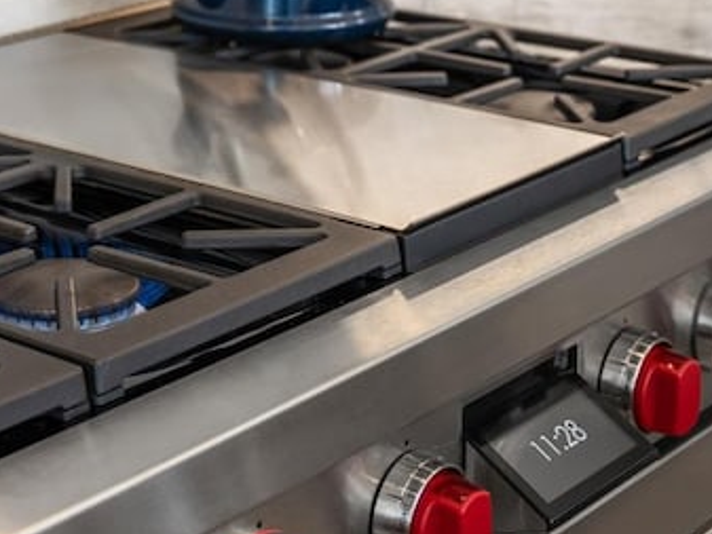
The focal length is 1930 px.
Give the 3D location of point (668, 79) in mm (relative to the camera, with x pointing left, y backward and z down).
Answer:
(-267, -1666, -161)

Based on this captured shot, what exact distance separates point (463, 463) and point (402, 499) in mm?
114

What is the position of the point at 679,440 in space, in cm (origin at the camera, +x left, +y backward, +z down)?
(-24, -144, 13)

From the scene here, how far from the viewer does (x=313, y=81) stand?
1647 mm

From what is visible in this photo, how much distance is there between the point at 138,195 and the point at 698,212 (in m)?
0.41

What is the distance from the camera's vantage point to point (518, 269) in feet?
4.12

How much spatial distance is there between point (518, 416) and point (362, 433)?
188mm

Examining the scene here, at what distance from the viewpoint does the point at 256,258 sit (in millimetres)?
1241

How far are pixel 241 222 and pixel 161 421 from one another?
0.29 metres

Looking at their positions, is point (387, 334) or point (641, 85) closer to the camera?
point (387, 334)

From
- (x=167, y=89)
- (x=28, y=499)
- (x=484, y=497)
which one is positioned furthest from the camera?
(x=167, y=89)

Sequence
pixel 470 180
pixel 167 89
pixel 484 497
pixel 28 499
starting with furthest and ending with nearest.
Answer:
1. pixel 167 89
2. pixel 470 180
3. pixel 484 497
4. pixel 28 499

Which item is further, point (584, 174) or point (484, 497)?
point (584, 174)

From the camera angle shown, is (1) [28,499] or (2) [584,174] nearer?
(1) [28,499]

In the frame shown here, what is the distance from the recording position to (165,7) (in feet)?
6.54

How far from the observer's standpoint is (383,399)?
1107mm

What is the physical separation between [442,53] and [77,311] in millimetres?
703

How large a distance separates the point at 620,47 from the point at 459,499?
2.46 feet

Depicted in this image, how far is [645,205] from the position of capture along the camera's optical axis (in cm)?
139

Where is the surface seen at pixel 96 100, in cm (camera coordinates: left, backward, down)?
(21, -158, -14)

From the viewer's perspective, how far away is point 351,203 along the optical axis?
131 centimetres

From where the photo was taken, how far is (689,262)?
1409 mm

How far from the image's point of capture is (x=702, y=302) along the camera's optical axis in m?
1.44
